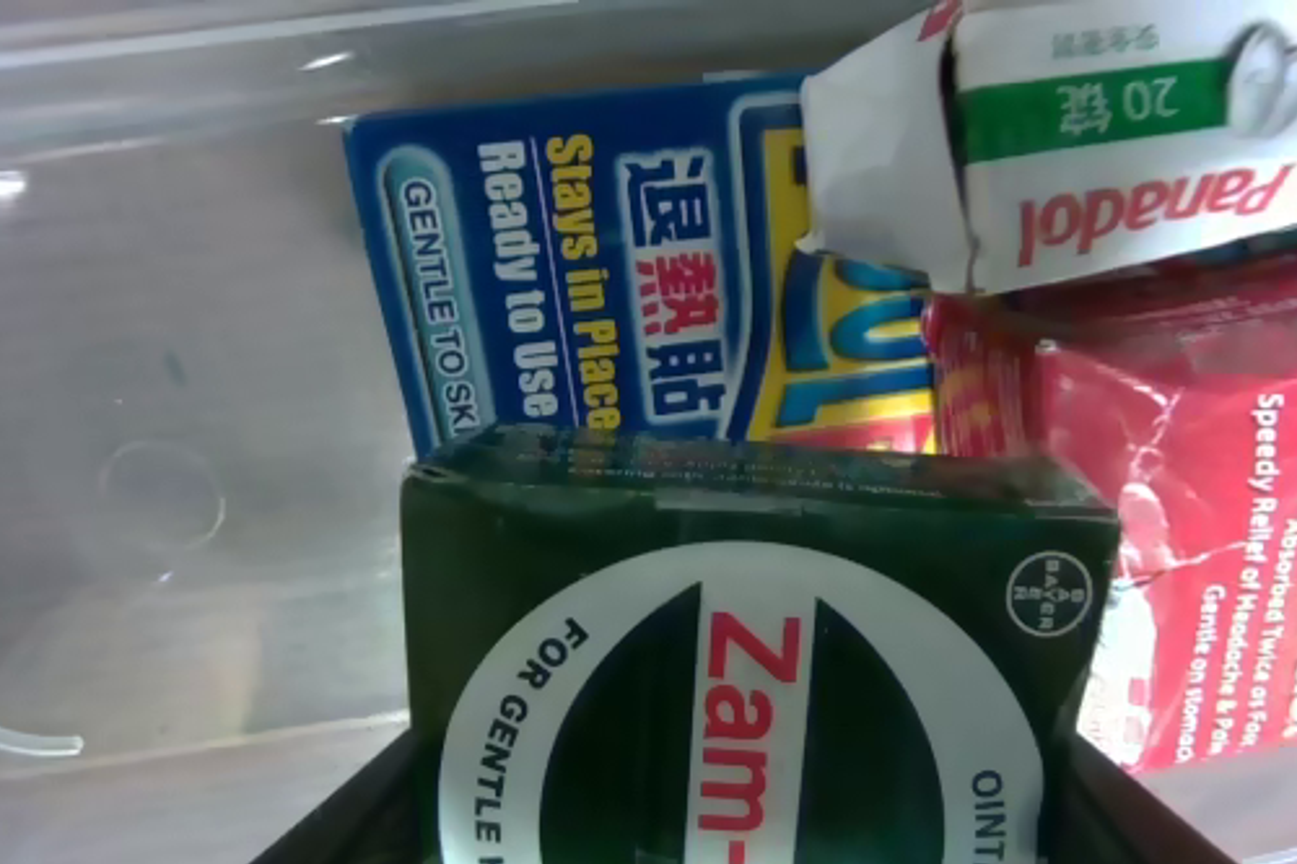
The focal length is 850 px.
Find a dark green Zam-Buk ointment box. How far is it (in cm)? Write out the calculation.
Pixel: (750, 636)
Edges: (411, 681), (1080, 681)
Span in pixels = 1080 - 411 = 669 px
True span ≈ 5.6 cm
Depth = focal length * true span / span in pixels = 850 * 5.6 / 669 = 7.1 cm
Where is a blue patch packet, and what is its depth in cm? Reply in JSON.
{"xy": [608, 299], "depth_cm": 11.4}
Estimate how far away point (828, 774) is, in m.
0.07
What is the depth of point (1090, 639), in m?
0.07
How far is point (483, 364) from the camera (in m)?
0.12
